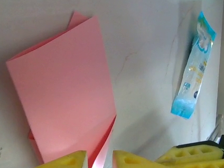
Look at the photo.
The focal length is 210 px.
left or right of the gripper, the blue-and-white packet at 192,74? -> Hmm, right.
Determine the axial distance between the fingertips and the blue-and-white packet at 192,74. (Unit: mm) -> 250 mm from the fingertips.
